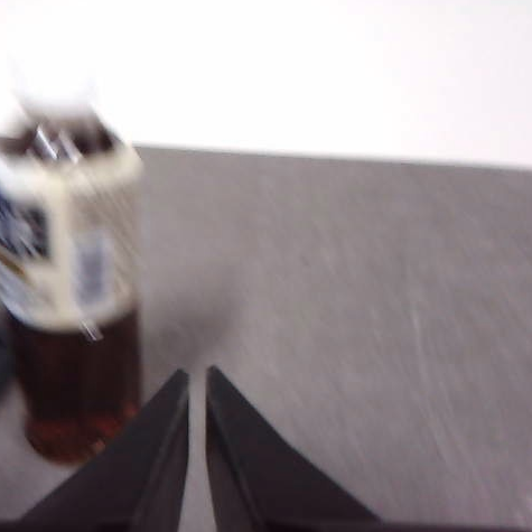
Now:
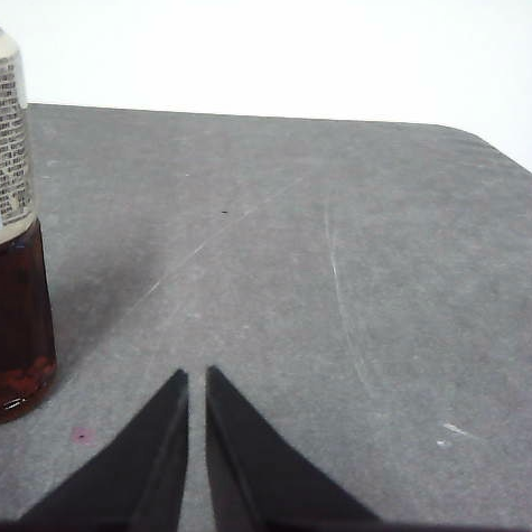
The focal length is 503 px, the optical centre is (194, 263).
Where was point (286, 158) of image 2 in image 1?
[368, 202]
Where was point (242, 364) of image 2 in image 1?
[317, 425]
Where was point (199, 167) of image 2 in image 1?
[280, 211]
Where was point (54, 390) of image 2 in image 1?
hidden
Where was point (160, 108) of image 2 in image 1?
[244, 147]
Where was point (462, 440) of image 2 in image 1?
out of view
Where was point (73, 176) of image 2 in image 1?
[160, 219]
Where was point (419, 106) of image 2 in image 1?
[514, 148]
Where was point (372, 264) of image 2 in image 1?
[456, 324]
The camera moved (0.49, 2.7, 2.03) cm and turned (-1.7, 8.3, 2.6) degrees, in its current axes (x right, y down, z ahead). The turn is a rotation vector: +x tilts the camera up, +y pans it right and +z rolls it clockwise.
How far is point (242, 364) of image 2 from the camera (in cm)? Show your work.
Same point in image 1: (317, 425)
Lens distortion: small
Without the rotation = (317, 425) rotated by (1.7, -8.3, -2.6) degrees = (248, 401)
Parallax in y = 401 - 364 = 37 px
Pixels from centre = 401 - 263 = 138 px
Depth = (focal length · move down - pixels from centre · move ahead) / parallax = (503 · 2.7 - 138 · 2.03) / 37 = (1358.1 - 280.14) / 37 = 1077.96 / 37 = 29.1 cm
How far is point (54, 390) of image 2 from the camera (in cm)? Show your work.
Same point in image 1: hidden, so can't triangulate
Depth ≈ 27.0 cm
